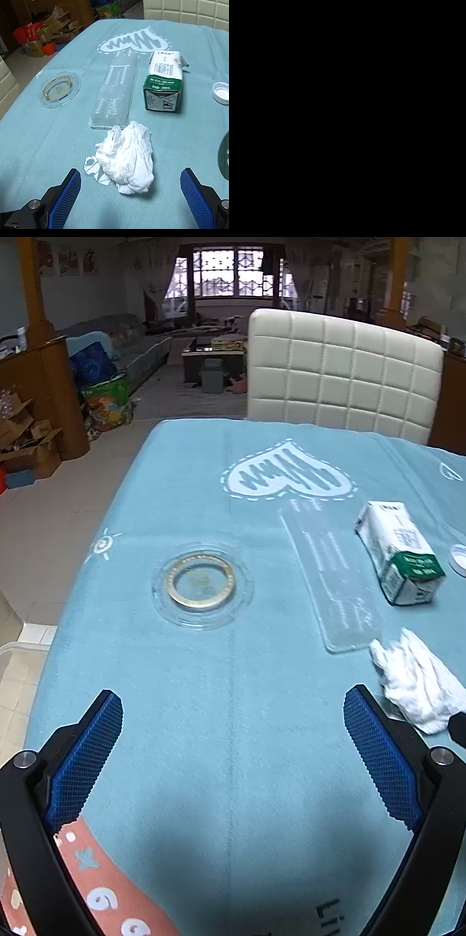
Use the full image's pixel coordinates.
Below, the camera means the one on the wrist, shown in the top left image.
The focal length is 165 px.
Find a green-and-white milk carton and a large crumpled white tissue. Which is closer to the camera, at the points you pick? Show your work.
Green-and-white milk carton: at (163, 82), depth ≈ 20.0 cm
Large crumpled white tissue: at (127, 157), depth ≈ 16.2 cm
Compare the depths: 16.2 < 20.0
Closer to the camera: large crumpled white tissue
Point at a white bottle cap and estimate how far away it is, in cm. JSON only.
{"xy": [224, 92], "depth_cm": 22.0}
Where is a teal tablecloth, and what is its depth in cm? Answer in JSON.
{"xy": [184, 133], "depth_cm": 20.0}
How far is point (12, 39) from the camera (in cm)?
235.5
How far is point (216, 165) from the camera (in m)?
0.171
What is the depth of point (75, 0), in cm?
148.9
